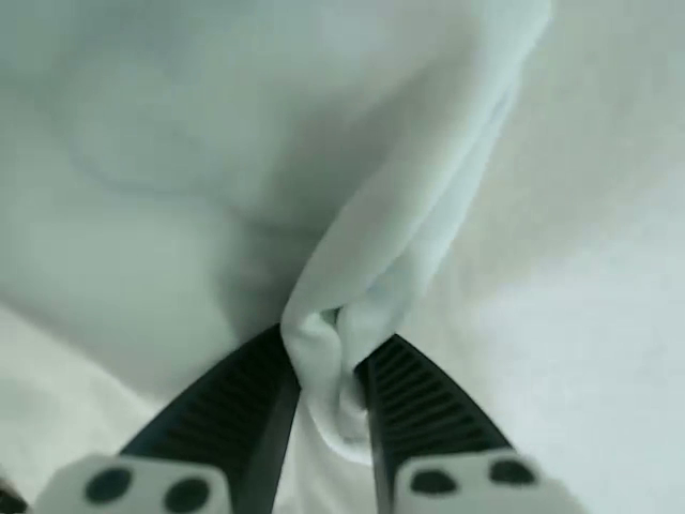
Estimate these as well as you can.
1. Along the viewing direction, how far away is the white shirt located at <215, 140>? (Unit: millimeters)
106 millimeters
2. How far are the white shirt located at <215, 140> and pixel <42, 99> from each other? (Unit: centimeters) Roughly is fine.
4 centimeters
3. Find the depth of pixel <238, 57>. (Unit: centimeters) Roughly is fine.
9 centimeters
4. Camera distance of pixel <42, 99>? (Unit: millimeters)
104 millimeters
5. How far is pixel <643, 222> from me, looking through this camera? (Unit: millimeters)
92 millimeters
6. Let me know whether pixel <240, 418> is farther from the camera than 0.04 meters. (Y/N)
Y
